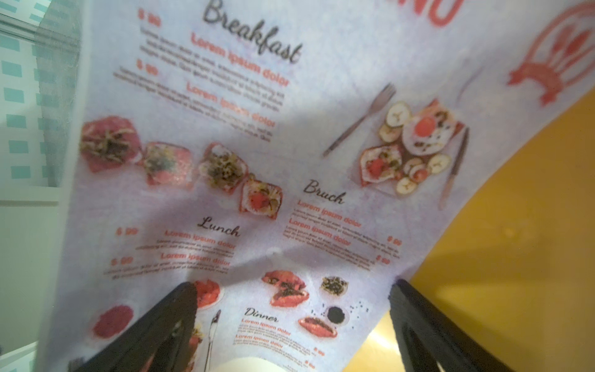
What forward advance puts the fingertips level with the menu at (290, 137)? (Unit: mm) Something like 15 mm.
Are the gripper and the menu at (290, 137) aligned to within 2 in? Nope.
